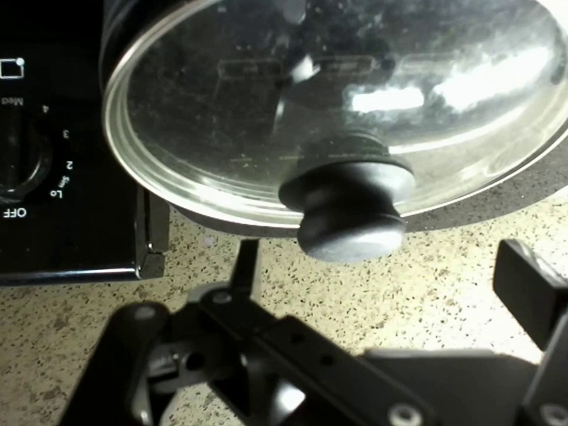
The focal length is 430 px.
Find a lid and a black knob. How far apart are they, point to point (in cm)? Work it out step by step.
Lid: pixel (264, 89), depth ≈ 15.0 cm
Black knob: pixel (345, 194), depth ≈ 16.5 cm
Offset across the image ≈ 4.6 cm
Depth offset = 16.5 - 15.0 = 1.5 cm
Straight-line distance = sqrt(offset across the image^2 + depth offset^2) = sqrt(4.6^2 + 1.5^2) = 4.8 cm
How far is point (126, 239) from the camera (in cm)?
25.2
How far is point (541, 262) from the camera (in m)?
0.137
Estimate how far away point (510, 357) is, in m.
0.095
